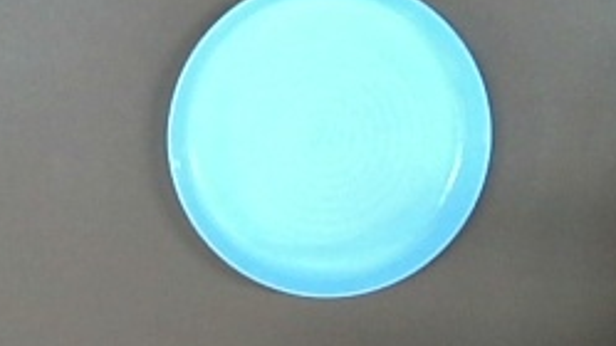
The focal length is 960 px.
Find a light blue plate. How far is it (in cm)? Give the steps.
Position in the image: (332, 105)
Edges: (169, 137), (491, 137)
Apparent size = 491 - 169 = 322 px
Real size ≈ 18.6 cm
Depth = focal length * real size / apparent size = 960 * 18.6 / 322 = 55.5 cm
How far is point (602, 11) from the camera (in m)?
0.56
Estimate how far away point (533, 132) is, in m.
0.57
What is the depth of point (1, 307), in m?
0.59
